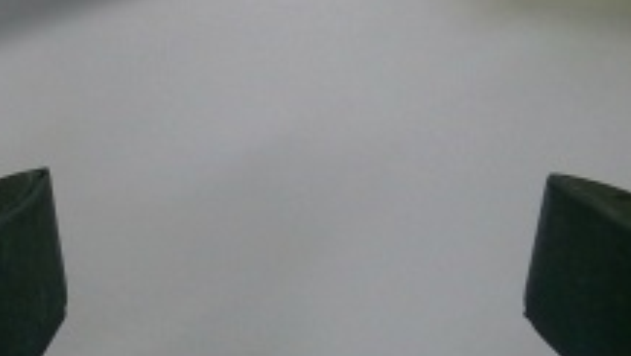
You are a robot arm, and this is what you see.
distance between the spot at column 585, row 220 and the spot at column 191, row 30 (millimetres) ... 171
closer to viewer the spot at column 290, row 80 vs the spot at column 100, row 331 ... spot at column 100, row 331
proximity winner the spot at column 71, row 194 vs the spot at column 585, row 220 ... spot at column 585, row 220
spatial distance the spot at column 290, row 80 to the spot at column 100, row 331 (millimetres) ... 112
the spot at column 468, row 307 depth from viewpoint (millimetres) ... 212
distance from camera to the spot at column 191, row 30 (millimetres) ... 233
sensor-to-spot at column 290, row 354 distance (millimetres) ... 188
